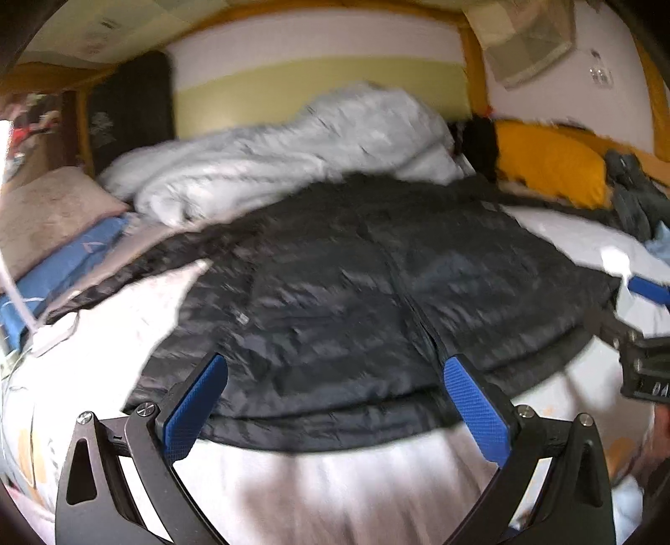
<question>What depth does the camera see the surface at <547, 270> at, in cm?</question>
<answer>23.6 centimetres</answer>
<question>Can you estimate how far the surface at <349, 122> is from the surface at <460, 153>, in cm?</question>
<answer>47.4 centimetres</answer>
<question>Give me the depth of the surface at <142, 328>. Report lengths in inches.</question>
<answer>10.6 inches</answer>
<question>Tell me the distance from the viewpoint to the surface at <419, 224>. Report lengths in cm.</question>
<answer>39.0 centimetres</answer>
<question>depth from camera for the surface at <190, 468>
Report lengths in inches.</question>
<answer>5.0 inches</answer>
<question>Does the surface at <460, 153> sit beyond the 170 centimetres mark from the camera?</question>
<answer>no</answer>
